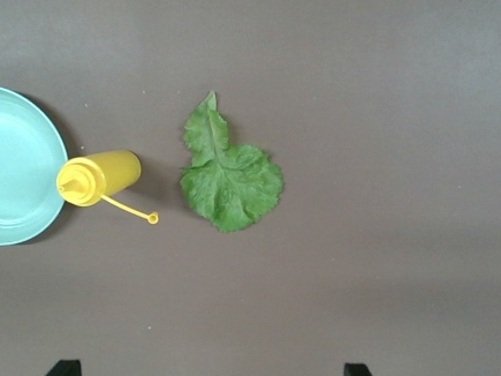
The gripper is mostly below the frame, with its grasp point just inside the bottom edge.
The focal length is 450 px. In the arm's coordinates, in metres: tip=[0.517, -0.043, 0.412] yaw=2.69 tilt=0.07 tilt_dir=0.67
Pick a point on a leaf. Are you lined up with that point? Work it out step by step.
Leaf: pixel (232, 185)
Going straight down, the gripper lands at: (244, 199)
Gap right in the picture ≈ -0.015 m
Gap up in the picture ≈ 0.018 m
Picture right, in the arm's axes = (cos(yaw), sin(yaw)) = (cos(2.69), sin(2.69)) = (-0.900, 0.436)
Picture up, in the arm's axes = (-sin(yaw), cos(yaw)) = (-0.436, -0.900)
Move = gap right · picture right + gap up · picture up = -0.015 · (-0.900, 0.436) + 0.018 · (-0.436, -0.900) = (0.006, -0.023) m
Goal = tip + move = (0.517, -0.043) + (0.006, -0.023) = (0.523, -0.066) m
Length of the move = √(0.006² + (-0.023)²) = 0.024 m
Lined up (within 0.02 m)? 0.024 ≥ 0.02, so no
